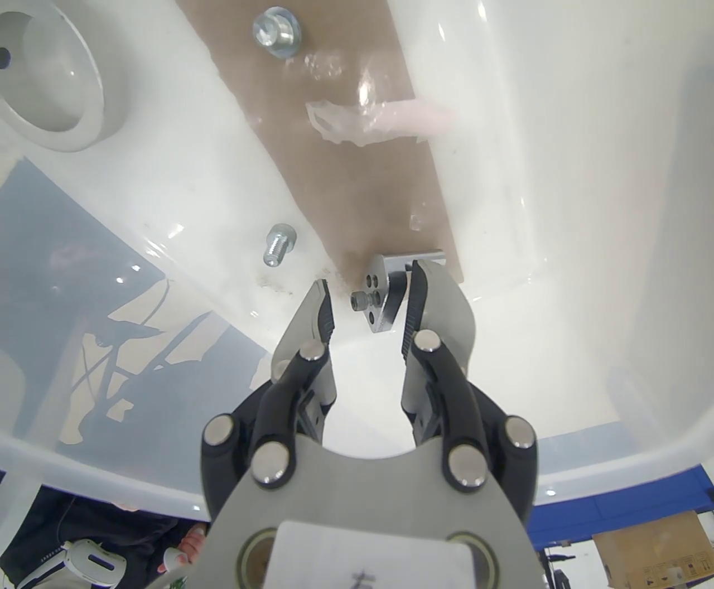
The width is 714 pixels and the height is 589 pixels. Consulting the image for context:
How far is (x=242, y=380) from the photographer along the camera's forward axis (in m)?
0.177

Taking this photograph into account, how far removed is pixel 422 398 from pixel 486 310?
11.6cm

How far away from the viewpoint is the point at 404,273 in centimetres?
12.2

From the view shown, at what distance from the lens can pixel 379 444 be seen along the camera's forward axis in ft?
1.144

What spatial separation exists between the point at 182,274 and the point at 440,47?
15.5 centimetres

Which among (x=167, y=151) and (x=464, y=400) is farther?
(x=167, y=151)

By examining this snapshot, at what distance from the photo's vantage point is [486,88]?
9.3cm

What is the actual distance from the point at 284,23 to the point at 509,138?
0.090 meters

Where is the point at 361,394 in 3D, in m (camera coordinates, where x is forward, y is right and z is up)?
(0.250, -0.005, -0.105)

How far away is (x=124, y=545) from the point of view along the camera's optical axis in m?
0.628

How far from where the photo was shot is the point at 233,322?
17.0 cm

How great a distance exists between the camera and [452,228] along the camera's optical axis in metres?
0.133

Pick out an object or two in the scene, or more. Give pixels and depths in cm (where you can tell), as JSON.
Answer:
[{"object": "flanged bolt", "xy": [277, 30], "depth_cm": 7.4}, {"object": "brown card", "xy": [346, 167], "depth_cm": 10.9}, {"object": "white ring", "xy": [51, 83]}, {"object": "loose bolt", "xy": [278, 245], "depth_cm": 11.9}, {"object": "small metal block", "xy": [381, 298], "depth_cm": 12.7}, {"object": "white plastic bin", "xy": [558, 167], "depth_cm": 11.4}]

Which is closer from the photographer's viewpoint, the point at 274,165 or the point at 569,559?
the point at 274,165

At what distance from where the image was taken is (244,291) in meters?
0.153

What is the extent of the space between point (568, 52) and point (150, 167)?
0.162 metres

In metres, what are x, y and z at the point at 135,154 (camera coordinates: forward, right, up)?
(0.098, -0.094, 0.051)

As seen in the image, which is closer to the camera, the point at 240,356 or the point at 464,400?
the point at 464,400
